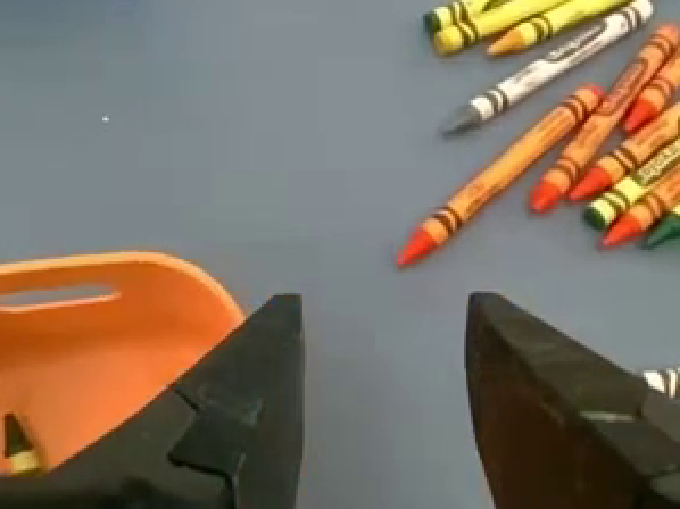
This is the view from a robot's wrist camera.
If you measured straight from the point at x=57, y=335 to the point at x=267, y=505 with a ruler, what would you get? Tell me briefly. Roughly 6.1 inches in a straight line.
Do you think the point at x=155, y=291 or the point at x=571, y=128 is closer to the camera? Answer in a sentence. I'd say the point at x=155, y=291.
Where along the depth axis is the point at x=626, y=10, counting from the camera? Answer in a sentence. I'd say 10.4 inches.
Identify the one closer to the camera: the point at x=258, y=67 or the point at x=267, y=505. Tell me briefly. The point at x=267, y=505, by the look of it.
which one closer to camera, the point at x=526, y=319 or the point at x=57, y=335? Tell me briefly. The point at x=526, y=319.
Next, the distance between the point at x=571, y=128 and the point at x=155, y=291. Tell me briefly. 6.0 inches or so.
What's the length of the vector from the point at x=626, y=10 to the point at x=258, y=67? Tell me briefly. Somewhere around 5.3 inches.
